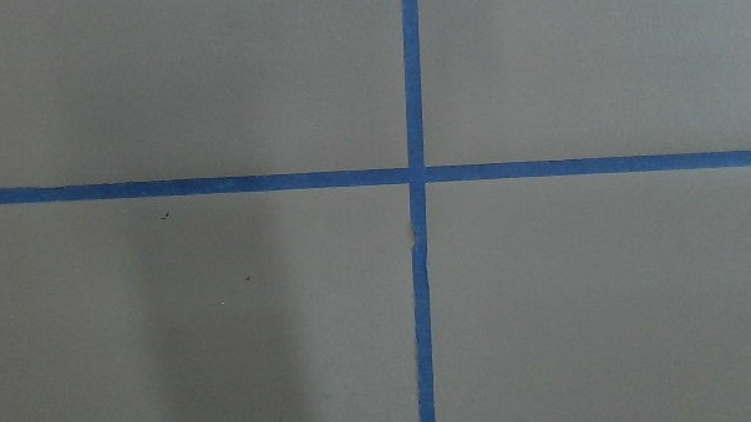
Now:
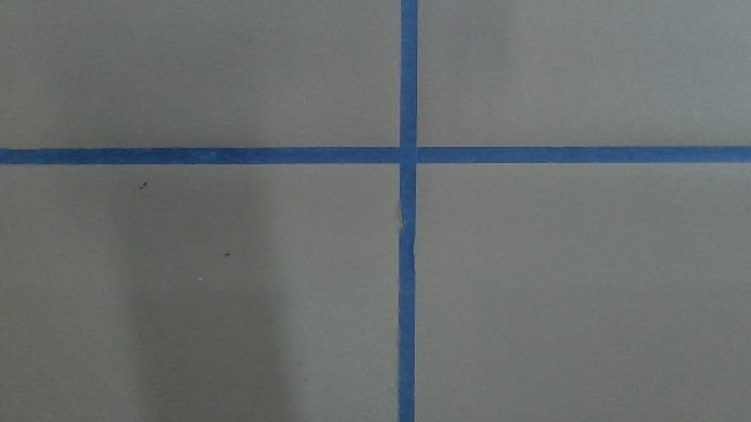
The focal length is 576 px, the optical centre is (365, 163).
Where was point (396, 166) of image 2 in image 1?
[406, 186]
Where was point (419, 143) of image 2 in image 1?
[426, 163]
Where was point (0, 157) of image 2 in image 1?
[28, 196]
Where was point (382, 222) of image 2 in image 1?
[395, 240]
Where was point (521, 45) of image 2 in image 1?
[519, 65]
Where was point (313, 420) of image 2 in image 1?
out of view
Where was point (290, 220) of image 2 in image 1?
[307, 243]
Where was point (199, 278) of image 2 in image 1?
[222, 302]
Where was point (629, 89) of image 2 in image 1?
[625, 101]
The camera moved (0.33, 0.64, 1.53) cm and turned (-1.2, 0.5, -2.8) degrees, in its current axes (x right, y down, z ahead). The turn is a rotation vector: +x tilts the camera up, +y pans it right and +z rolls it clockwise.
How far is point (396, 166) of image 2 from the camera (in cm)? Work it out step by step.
Same point in image 1: (406, 186)
Lens distortion: small
With the camera's turn undone = (406, 186) rotated by (1.2, -0.5, 2.8) degrees = (400, 176)
Shift in y = 176 - 166 = 10 px
Pixels from centre = 176 - 163 = 13 px
Depth = (focal length * move down - pixels from centre * move ahead) / shift = (576 * 0.64 - 13 * 1.53) / 10 = (368.64 - 19.89) / 10 = 348.75 / 10 = 34.9 cm
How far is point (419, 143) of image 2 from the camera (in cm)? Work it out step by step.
Same point in image 1: (426, 163)
Lens distortion: small
With the camera's turn undone = (426, 163) rotated by (1.2, -0.5, 2.8) degrees = (421, 154)
Shift in y = 154 - 143 = 11 px
Pixels from centre = 154 - 163 = -9 px
Depth = (focal length * move down - pixels from centre * move ahead) / shift = (576 * 0.64 - (-9) * 1.53) / 11 = (368.64 - (-13.77)) / 11 = 382.41 / 11 = 34.8 cm
